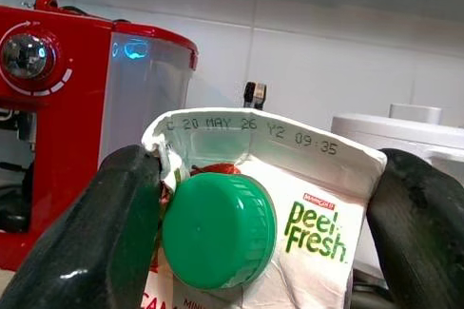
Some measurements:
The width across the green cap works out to 26 mm.
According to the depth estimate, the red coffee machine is 389 mm from the camera.
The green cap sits 84 mm from the camera.
